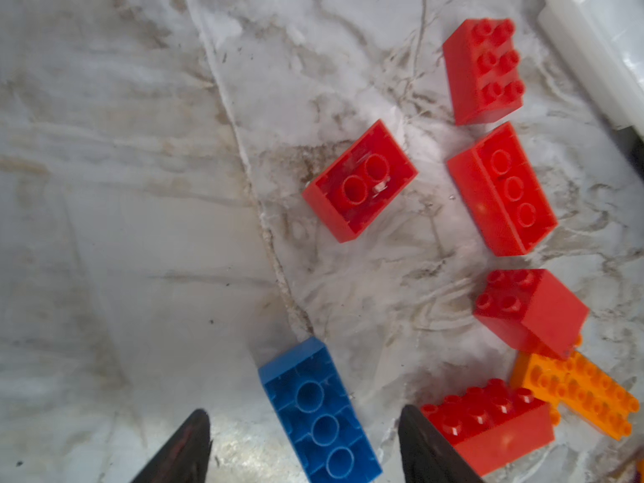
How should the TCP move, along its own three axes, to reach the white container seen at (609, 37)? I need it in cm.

18.1cm right; 12.6cm up; 13.9cm forward

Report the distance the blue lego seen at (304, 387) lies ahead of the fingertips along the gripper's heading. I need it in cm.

3.0cm

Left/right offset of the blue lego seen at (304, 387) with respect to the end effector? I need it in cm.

0.2cm right

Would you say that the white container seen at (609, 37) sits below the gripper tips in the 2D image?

no

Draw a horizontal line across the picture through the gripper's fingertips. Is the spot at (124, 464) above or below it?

below

